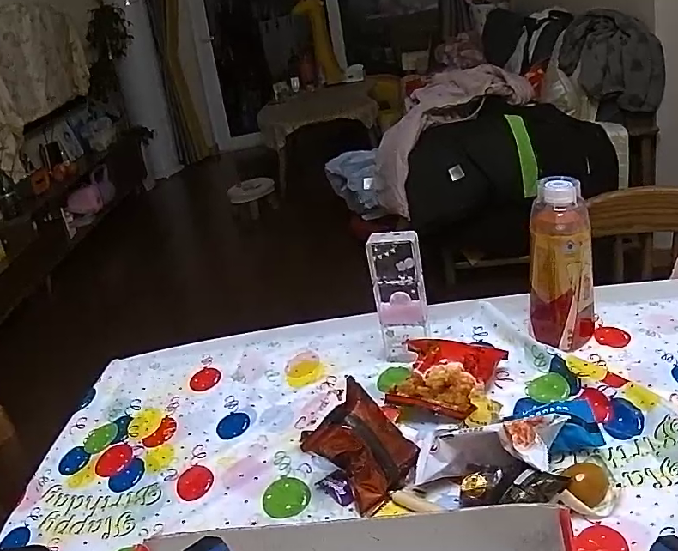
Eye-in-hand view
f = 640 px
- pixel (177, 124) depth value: 497.7 centimeters.
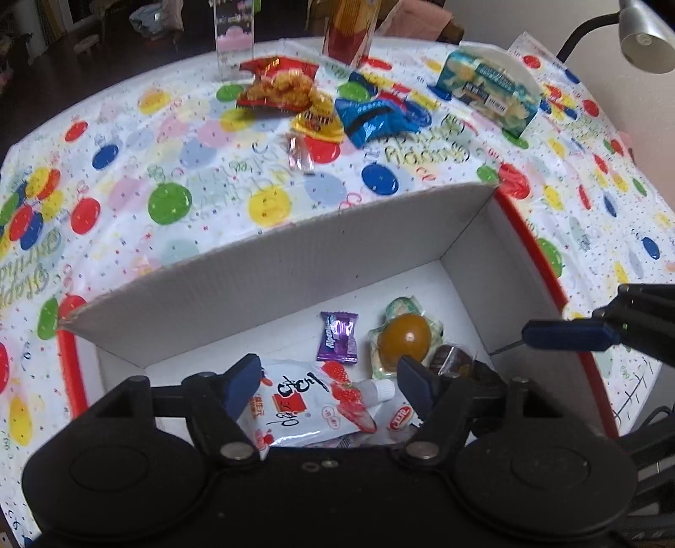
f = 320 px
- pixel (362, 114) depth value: 31.7 centimeters.
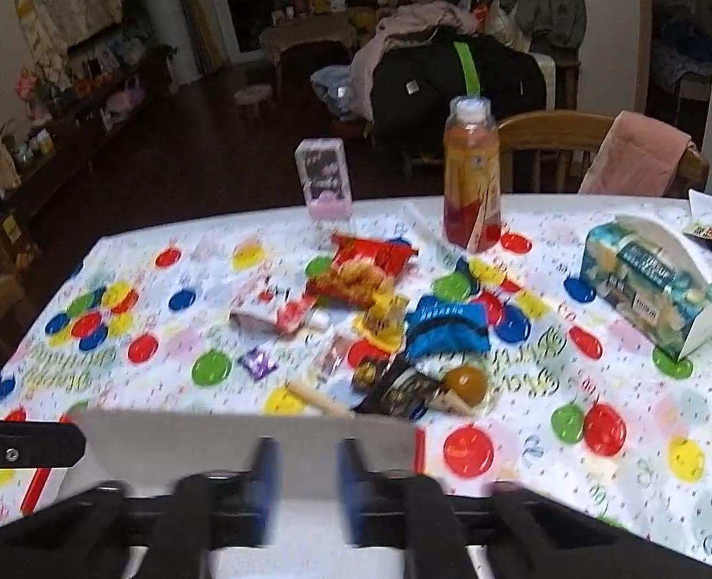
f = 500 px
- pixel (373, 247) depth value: 55.2 centimeters.
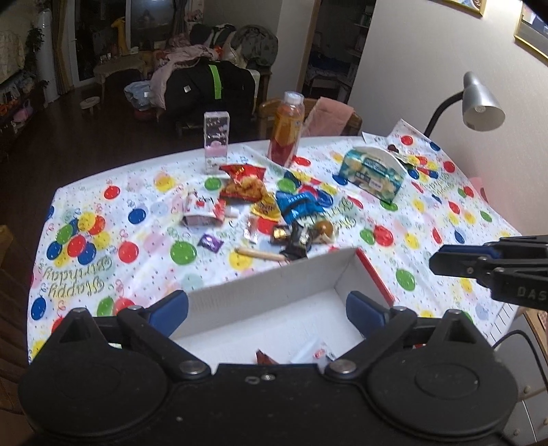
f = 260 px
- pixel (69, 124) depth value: 209.9 centimeters.
